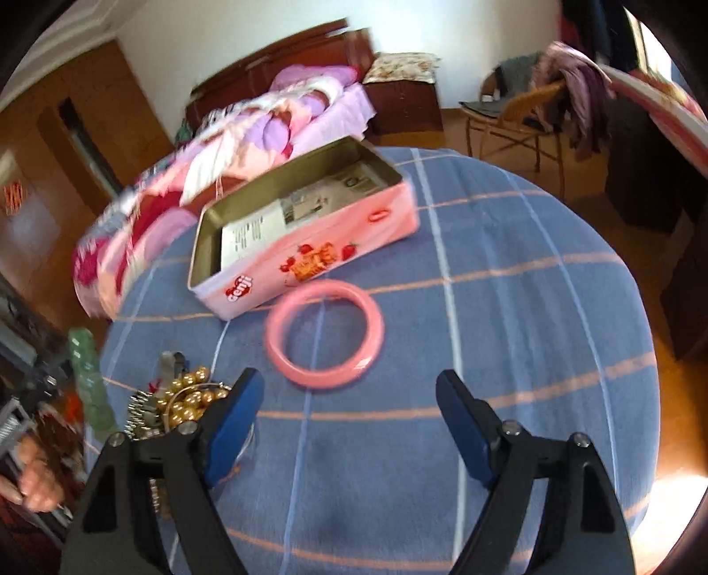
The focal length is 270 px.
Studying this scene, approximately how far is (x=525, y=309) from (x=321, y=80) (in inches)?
71.95

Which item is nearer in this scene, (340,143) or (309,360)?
(309,360)

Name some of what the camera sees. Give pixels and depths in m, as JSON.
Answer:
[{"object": "bed", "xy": [266, 128], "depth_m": 0.794}, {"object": "chair", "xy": [522, 115], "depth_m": 0.636}]

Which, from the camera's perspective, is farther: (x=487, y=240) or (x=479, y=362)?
(x=487, y=240)

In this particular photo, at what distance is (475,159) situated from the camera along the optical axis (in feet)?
0.810

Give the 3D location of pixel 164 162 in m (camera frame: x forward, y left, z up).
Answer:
(1.431, 1.293, 0.990)

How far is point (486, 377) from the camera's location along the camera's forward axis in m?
0.131

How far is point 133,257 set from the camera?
1.846 feet

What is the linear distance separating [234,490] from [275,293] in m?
0.150

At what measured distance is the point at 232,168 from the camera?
2.206ft

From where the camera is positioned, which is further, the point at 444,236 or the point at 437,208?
the point at 437,208

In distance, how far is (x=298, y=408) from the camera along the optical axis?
0.157 meters

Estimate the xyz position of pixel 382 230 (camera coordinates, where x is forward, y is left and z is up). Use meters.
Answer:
(0.199, -0.028, 0.053)

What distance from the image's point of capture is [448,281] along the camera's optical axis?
6.92 inches

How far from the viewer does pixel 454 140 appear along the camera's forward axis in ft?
4.994

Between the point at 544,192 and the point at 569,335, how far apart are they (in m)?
0.152

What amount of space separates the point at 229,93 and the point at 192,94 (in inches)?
22.41

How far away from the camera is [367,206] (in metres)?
0.179
